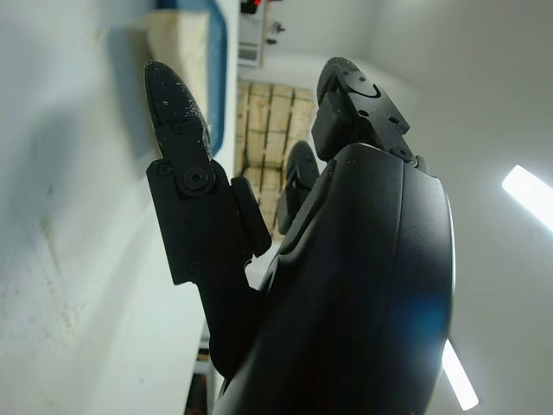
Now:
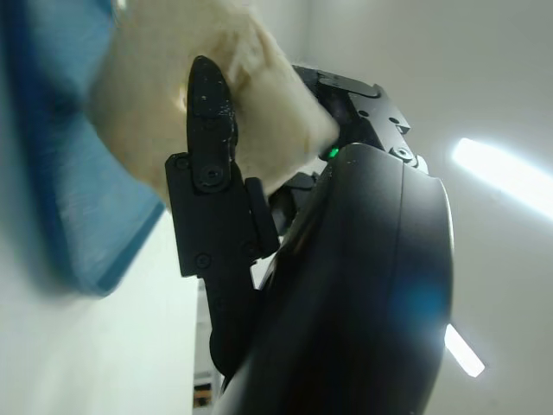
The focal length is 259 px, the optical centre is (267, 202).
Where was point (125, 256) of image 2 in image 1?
hidden
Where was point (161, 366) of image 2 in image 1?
[186, 289]
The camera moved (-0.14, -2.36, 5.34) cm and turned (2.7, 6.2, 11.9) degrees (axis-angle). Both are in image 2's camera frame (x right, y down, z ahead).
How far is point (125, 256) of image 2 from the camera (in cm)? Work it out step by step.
Same point in image 1: hidden, so can't triangulate
Depth by eye ≈ 20.7 cm
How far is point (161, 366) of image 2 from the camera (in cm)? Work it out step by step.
Same point in image 1: (186, 289)
Lens distortion: small
With the camera's turn undone = (186, 289) rotated by (-2.7, -6.2, -11.9) degrees = (175, 325)
Disparity in y = 325 - 366 = -41 px
Pixels from centre = 325 - 202 = 123 px
Depth = (focal length × move down - pixels from centre × move ahead) / disparity = (259 × (-2.36) - 123 × 5.34) / (-41) = (-611.24 - 656.82) / (-41) = -1268.06 / (-41) = 30.9 cm
